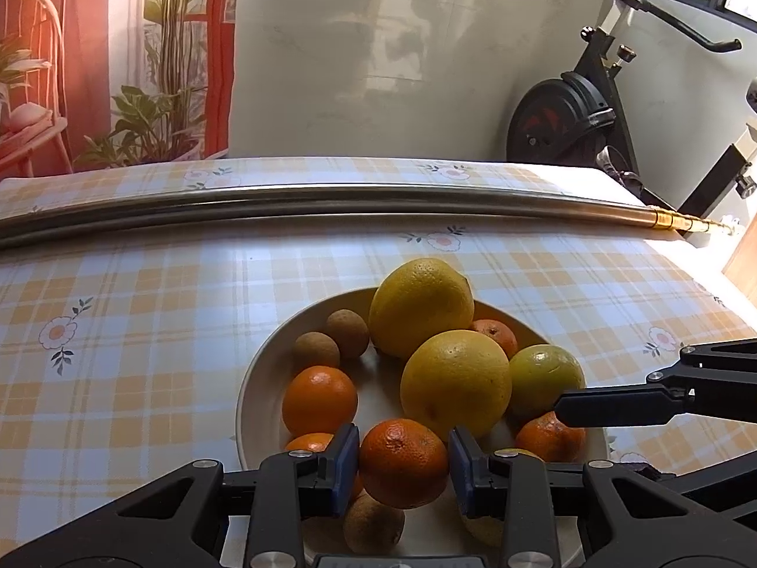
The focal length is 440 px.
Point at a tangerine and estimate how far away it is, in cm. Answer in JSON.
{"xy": [404, 459], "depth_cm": 14.0}
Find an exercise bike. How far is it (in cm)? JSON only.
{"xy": [570, 118], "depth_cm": 114.4}
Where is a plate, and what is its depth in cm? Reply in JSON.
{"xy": [433, 530], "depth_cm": 19.3}
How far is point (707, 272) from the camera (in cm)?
46.9
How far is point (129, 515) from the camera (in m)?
0.068
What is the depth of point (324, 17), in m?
1.078
